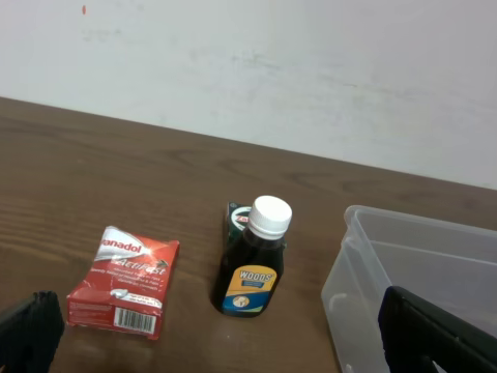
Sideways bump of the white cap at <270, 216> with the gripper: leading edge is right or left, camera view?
right
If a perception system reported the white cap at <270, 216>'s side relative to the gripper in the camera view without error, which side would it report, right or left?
right
